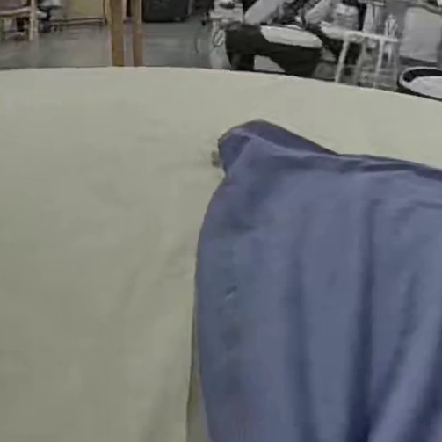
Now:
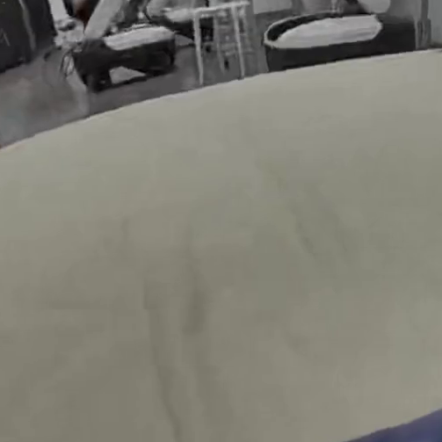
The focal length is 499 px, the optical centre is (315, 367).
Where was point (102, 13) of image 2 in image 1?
[265, 4]
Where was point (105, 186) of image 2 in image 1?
[256, 110]
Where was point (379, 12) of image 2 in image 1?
out of view
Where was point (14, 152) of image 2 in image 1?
[183, 73]
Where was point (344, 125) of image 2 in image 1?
[434, 133]
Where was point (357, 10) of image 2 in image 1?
out of view
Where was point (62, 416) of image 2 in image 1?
[213, 181]
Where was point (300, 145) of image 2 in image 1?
[398, 132]
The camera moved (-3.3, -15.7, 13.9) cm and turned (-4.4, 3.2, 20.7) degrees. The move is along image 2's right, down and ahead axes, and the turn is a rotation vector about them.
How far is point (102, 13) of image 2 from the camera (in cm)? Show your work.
In image 1: (265, 4)
Lens distortion: too large to triangulate
Depth ≈ 257.6 cm
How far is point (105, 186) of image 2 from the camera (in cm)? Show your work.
In image 1: (256, 110)
Lens distortion: too large to triangulate
Depth ≈ 42.7 cm
